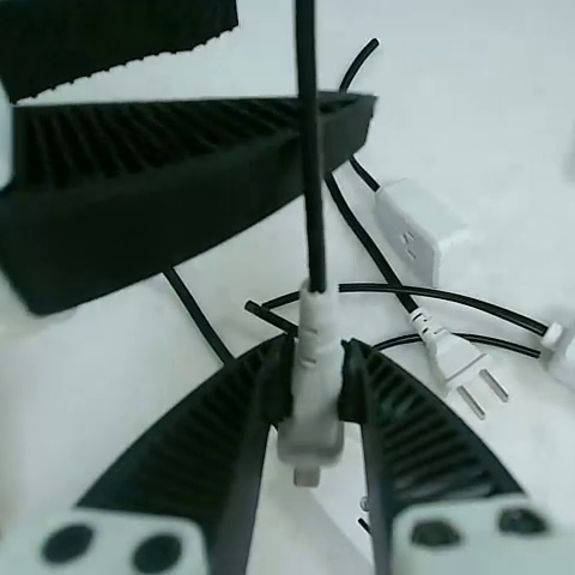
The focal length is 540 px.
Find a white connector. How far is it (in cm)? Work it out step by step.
Pixel: (459, 362)
Edges: (441, 382), (470, 342)
Apparent size = sqrt((470 - 441)^2 + (382 - 342)^2) = 49 px
Physical size: about 2.1 cm
Distance from the camera = focal length * physical size / apparent size = 540 * 2.1 / 49 = 23.1 cm
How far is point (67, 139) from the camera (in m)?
0.077
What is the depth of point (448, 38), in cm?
33.8
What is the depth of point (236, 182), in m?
0.081
